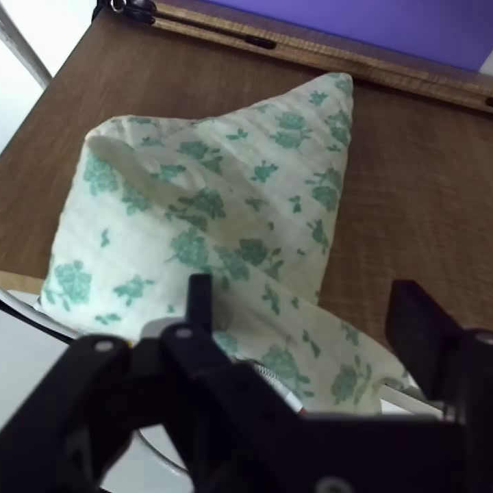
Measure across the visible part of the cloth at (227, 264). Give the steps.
Physical size ≈ 11.4 cm
Edge pixels: (39, 297), (330, 247)
Size in pixels = √((330 − 39)² + (297 − 247)²) = 295 px
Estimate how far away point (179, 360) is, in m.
0.111
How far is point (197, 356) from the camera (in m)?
0.113
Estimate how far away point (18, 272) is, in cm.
18.1
